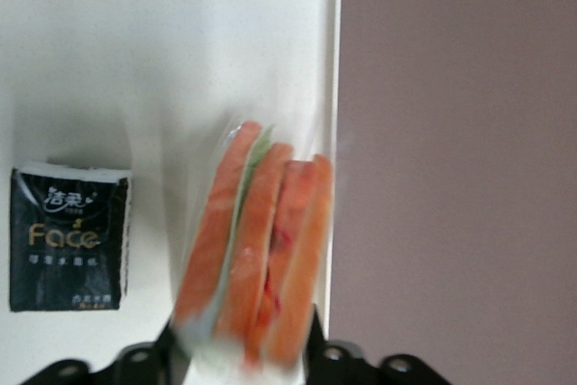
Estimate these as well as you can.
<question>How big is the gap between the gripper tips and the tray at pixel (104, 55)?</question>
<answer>15.8 cm</answer>
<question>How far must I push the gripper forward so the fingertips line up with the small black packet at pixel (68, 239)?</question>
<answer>3.3 cm</answer>
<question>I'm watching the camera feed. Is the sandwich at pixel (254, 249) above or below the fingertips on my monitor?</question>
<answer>above</answer>
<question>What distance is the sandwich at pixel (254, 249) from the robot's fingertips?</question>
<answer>4.4 cm</answer>
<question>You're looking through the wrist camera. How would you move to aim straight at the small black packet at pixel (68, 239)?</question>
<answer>left by 9.3 cm, up by 2.5 cm</answer>
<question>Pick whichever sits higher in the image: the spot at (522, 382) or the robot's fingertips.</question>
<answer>the robot's fingertips</answer>
